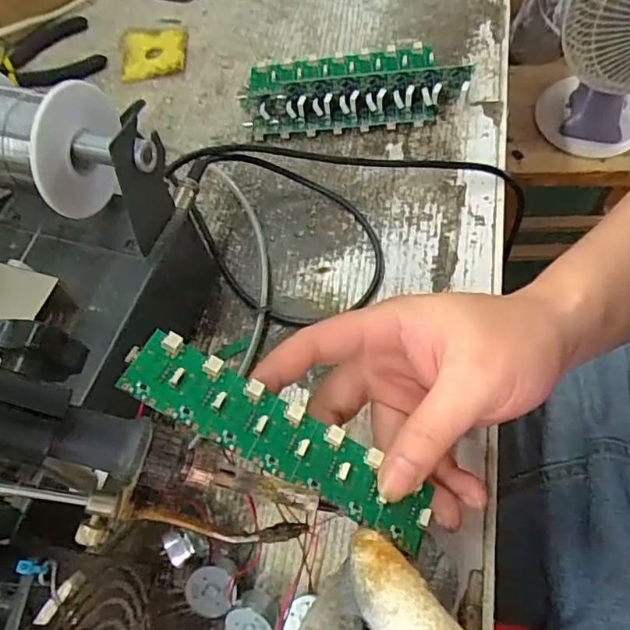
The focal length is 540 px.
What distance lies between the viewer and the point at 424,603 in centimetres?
18.2

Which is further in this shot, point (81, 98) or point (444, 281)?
point (444, 281)

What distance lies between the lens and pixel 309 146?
40.4 cm

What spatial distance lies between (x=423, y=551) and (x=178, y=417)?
116 millimetres

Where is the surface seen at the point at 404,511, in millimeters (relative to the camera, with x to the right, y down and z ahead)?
(38, 82, 229)

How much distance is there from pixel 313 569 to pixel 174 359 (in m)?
0.13

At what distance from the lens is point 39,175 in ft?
0.83

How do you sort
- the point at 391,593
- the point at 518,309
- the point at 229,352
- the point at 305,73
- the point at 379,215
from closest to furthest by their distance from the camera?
the point at 391,593, the point at 518,309, the point at 229,352, the point at 379,215, the point at 305,73

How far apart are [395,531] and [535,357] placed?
0.09m

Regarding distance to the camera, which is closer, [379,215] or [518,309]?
[518,309]

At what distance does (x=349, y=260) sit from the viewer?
355mm

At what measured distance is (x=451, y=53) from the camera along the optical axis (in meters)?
0.43

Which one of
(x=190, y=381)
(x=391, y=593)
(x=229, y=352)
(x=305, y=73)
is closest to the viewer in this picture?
(x=391, y=593)

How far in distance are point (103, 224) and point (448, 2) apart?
348 mm

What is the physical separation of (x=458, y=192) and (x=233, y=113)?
187 mm

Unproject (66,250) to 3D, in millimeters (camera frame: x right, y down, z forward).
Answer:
(-134, -35, 294)

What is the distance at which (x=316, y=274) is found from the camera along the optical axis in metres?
0.35

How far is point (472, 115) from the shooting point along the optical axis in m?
0.40

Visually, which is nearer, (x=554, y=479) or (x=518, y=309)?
(x=518, y=309)

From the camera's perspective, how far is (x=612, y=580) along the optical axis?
339 millimetres

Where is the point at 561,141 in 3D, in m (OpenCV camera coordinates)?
(0.344, -0.242, 0.759)

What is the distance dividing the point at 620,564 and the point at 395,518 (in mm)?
202

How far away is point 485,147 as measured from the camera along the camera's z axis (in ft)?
1.26
